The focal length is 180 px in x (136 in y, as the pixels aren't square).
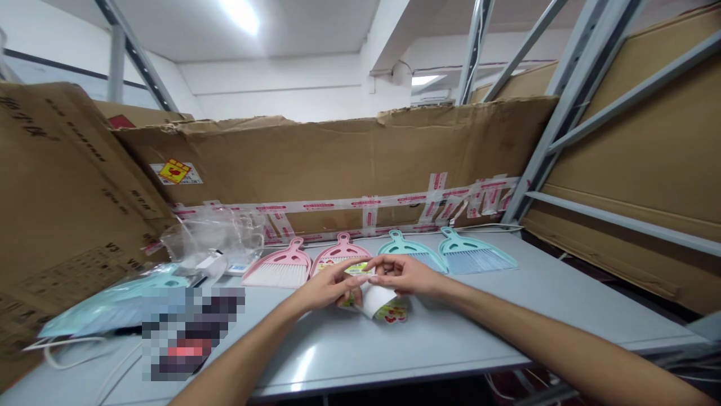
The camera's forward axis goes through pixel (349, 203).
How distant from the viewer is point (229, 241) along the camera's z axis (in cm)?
48.3

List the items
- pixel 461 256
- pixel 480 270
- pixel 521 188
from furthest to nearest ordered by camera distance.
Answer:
pixel 521 188 → pixel 461 256 → pixel 480 270

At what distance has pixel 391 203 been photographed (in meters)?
0.516

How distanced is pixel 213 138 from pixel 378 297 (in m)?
0.535

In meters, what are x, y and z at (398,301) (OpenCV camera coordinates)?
(0.104, 0.274, 0.379)

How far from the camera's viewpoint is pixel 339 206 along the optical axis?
503 mm

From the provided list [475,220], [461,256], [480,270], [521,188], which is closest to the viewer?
[480,270]

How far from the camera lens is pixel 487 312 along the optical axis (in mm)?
273

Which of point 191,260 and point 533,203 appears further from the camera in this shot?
point 533,203

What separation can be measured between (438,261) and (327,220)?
0.339m

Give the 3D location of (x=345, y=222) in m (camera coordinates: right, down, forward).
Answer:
(-0.013, 0.079, 0.574)

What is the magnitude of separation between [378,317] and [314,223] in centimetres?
33.9

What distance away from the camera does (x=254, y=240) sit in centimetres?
49.5

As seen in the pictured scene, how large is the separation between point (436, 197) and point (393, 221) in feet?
0.534

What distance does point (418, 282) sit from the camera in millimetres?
304

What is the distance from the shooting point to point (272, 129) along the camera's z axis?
1.253 ft

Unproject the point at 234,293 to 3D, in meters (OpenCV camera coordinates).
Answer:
(-0.265, 0.272, 0.412)

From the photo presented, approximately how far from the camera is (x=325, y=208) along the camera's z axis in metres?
0.508

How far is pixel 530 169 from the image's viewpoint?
50.1cm

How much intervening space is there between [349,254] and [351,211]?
0.546 feet

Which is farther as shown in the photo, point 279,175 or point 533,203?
point 533,203

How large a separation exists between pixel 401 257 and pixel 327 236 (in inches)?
12.36
